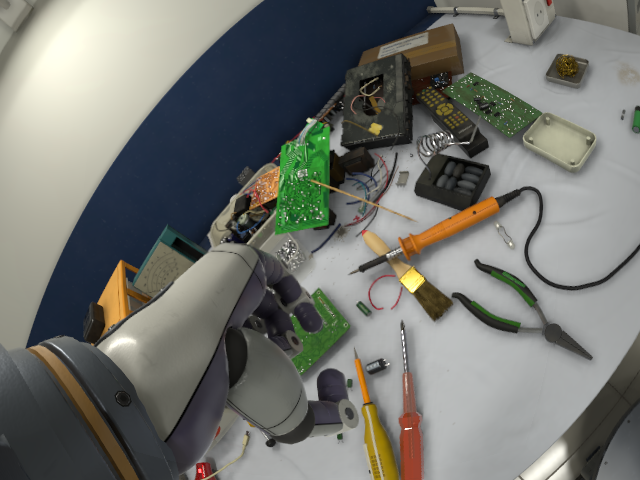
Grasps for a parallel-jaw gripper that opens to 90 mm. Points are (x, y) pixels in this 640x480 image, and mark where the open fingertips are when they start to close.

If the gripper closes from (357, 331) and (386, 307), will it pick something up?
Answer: No

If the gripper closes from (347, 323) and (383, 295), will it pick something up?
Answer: Yes

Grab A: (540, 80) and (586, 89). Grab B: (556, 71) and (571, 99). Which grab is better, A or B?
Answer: A

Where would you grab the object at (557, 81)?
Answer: [[540, 80], [586, 89]]

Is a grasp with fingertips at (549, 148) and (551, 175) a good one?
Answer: Yes

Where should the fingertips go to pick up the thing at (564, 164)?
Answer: [[561, 156], [564, 180]]

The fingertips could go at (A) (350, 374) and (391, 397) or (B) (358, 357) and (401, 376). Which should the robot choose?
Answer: B

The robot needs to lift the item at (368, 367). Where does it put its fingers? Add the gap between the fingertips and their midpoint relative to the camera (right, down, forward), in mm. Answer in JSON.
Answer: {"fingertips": [[374, 353], [383, 380]], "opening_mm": 36, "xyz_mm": [69, 148, 327]}

